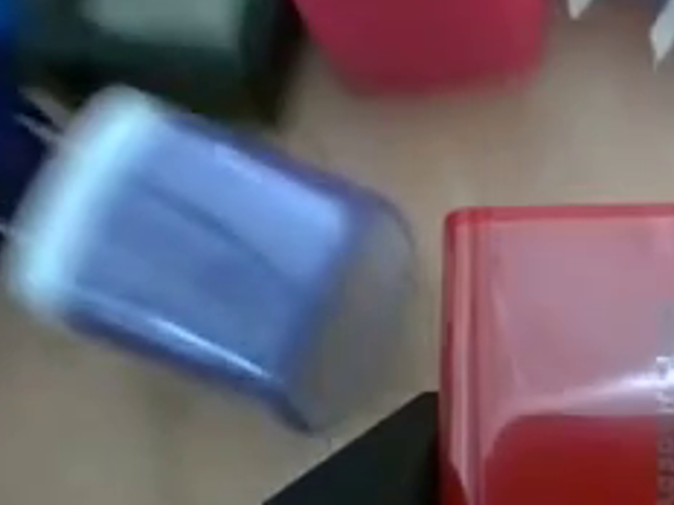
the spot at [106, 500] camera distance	0.134 m
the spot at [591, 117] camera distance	0.132 m
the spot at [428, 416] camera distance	0.096 m
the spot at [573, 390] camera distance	0.082 m
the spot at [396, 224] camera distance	0.120 m
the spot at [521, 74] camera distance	0.137 m
